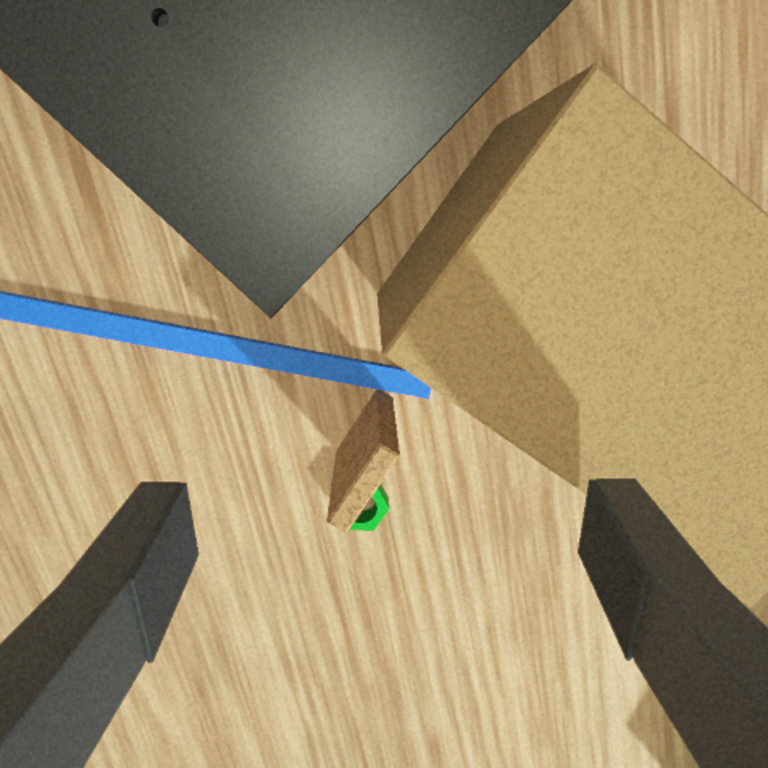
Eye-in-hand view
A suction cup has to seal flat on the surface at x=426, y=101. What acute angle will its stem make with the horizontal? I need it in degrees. around 90 degrees
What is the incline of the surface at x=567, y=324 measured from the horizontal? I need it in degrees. around 0 degrees
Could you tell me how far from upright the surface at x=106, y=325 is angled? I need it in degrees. around 90 degrees
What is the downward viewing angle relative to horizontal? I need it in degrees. around 73 degrees
